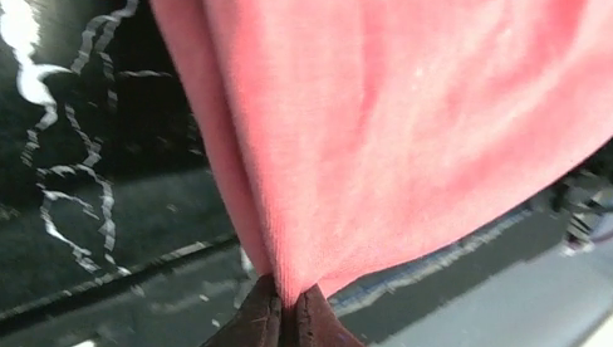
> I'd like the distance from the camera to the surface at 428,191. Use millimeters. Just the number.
190
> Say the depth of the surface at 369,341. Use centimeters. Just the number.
33.9
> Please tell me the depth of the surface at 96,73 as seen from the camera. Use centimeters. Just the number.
15.9
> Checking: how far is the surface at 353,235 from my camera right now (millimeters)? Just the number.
165
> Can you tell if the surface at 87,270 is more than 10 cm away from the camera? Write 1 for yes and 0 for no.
1
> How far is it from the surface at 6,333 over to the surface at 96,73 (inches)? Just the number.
3.7
